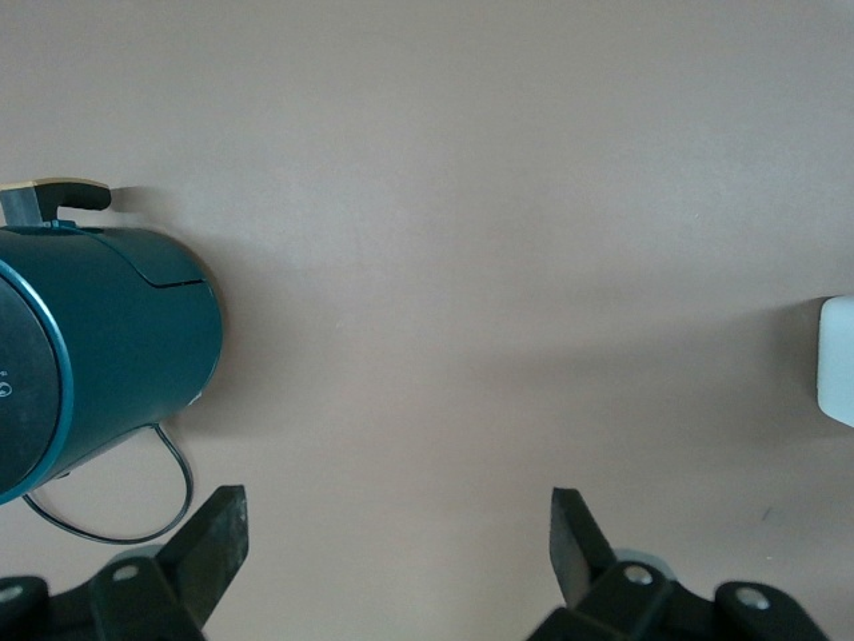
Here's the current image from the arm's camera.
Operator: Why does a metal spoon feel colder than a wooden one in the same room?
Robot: Metal conducts heat away from your hand faster than wood does.
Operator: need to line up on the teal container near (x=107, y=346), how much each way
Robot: 0.247 meters to the left / 0.025 meters up
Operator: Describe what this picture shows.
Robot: A dark teal cylindrical object with a handle and a thin wire loop sits at the left of a plain greyish surface, with a pale rounded object at the right edge and black gripper fingers at the bottom.
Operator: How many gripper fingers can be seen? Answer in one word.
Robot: Two
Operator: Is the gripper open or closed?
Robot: It is open.
